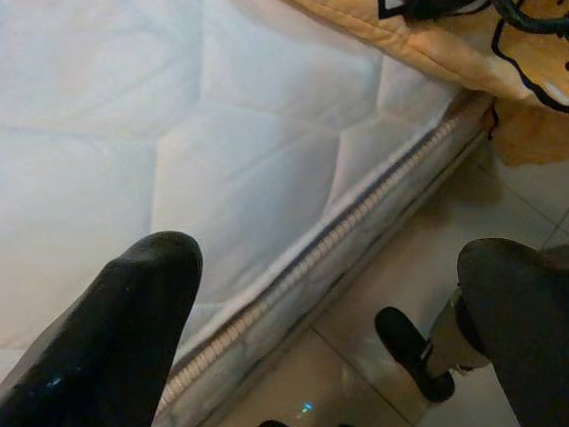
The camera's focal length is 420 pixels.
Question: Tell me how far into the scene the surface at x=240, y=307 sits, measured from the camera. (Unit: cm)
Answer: About 25.0 centimetres.

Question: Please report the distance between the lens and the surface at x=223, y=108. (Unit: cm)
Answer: About 23.9 centimetres.

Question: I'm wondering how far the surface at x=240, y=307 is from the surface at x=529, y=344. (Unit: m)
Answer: About 0.192 metres.

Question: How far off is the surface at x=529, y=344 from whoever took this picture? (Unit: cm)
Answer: About 7.4 centimetres.

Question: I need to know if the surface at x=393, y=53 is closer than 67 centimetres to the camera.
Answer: Yes.

